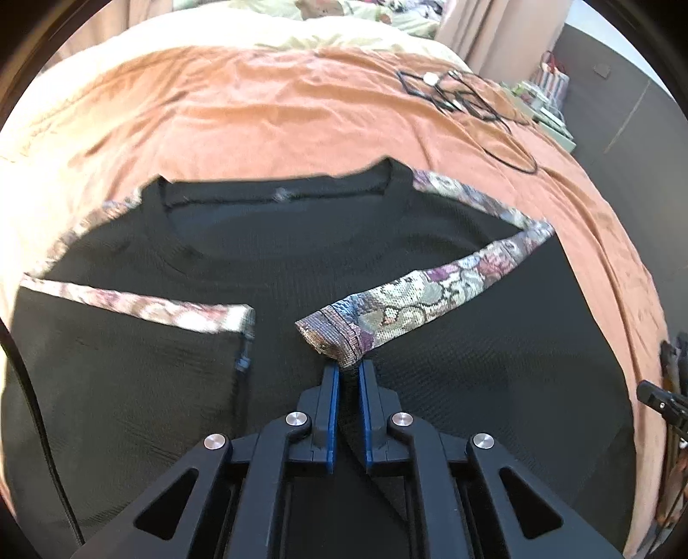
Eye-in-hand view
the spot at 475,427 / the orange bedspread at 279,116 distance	32 cm.
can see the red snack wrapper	False.
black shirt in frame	True.
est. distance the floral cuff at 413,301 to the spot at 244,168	16 cm.
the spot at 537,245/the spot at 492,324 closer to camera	The spot at 492,324.
